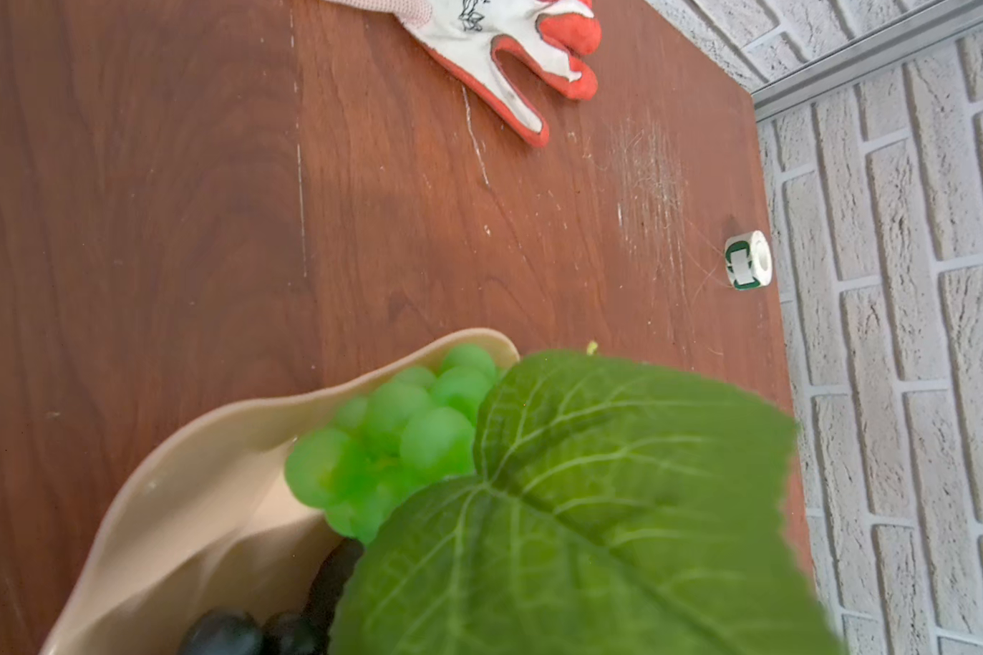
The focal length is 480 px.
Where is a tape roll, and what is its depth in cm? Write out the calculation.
Position in the image: (749, 249)
Edge pixels: (743, 234), (754, 288)
Span in pixels = √((754 − 743)² + (288 − 234)²) = 55 px
True span ≈ 5.3 cm
Distance = focal length × true span / span in pixels = 480 × 5.3 / 55 = 46.3 cm
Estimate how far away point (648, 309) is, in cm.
37.7
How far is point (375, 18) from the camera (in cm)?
23.9
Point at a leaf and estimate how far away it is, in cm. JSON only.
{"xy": [582, 610], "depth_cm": 5.6}
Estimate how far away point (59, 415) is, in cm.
14.6
